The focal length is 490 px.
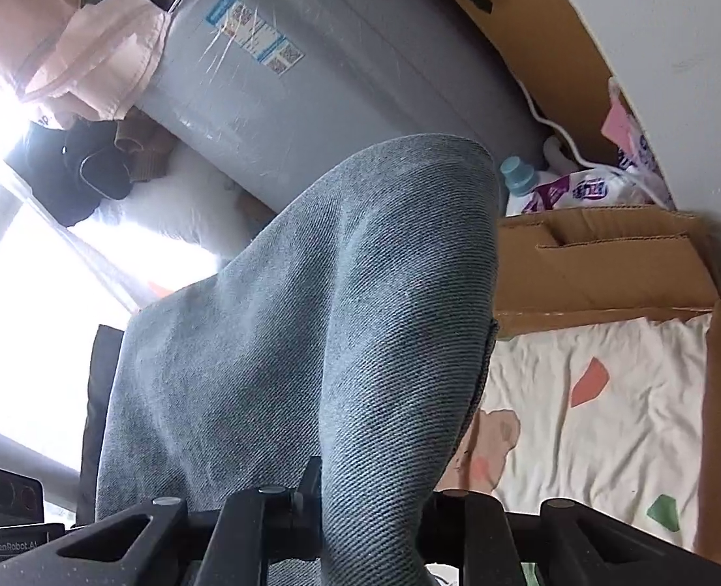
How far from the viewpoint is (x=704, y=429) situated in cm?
41.4

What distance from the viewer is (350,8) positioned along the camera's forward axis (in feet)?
2.02

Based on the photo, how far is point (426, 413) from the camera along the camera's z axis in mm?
92

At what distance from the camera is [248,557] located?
0.212 feet

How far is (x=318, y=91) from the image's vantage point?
26.47 inches

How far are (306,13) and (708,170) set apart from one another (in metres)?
0.54

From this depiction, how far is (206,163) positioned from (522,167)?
2.051 feet

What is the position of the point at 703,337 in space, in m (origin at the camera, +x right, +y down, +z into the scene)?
(0.475, 0.046, 0.549)

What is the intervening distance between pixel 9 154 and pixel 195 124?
20.70 inches

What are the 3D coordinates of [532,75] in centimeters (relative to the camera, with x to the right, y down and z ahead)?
(29.4, -38.8, 74.8)

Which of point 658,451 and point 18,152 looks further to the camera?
point 18,152

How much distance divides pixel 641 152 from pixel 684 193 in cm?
16.2

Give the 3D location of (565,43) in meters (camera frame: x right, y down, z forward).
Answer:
(0.326, -0.417, 0.664)

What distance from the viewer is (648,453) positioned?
534mm

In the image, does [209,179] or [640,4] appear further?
[209,179]

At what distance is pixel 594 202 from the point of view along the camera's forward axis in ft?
1.96

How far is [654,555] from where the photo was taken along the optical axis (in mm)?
58

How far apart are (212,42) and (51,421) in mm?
902

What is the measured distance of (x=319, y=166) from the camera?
0.82 meters

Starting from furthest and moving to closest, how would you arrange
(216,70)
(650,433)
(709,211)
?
1. (216,70)
2. (650,433)
3. (709,211)

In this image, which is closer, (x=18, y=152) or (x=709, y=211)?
(x=709, y=211)

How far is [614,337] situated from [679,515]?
296mm

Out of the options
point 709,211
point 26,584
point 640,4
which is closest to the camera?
point 26,584
